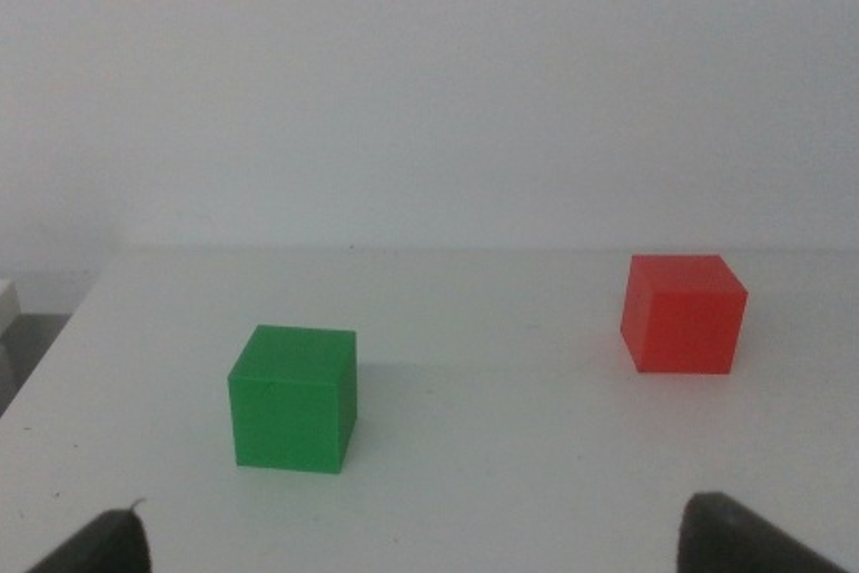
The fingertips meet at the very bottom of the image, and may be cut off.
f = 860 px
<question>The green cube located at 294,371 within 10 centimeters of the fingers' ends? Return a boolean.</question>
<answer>False</answer>
